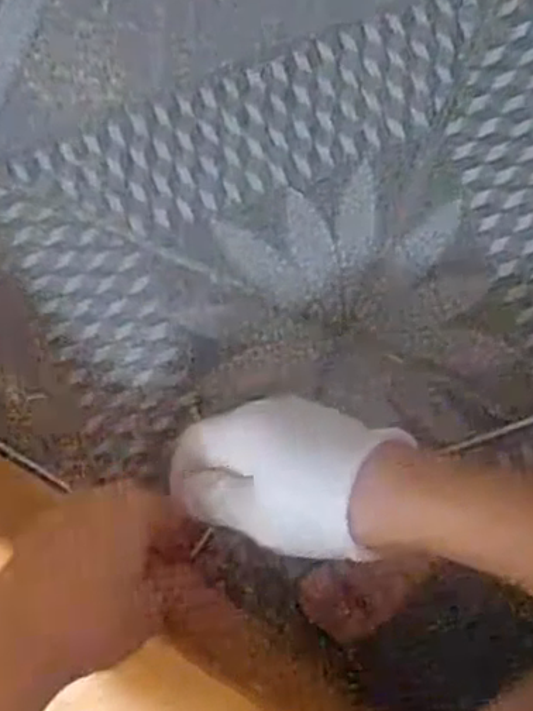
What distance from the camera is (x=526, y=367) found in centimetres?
49.5

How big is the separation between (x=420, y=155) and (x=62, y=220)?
0.682 ft

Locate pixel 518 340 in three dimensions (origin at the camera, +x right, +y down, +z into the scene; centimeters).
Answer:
(14.4, -0.9, 49.5)

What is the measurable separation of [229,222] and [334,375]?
106 millimetres

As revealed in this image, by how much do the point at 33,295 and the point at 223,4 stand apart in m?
0.20

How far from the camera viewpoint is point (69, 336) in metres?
0.52

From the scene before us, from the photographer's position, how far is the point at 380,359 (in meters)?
0.50

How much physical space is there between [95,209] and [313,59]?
0.15 meters

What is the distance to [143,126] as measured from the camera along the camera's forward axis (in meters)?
0.51

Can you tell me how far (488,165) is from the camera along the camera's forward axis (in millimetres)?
490

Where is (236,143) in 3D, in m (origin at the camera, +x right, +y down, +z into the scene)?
(-0.017, -0.121, 0.503)

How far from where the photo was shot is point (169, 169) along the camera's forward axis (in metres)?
0.51

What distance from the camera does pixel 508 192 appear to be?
0.49 metres

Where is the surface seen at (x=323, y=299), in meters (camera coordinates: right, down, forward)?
(0.033, -0.032, 0.503)

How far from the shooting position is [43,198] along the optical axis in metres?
0.52

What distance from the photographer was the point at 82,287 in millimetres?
517

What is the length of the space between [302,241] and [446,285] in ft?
0.28

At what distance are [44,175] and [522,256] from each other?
276 millimetres
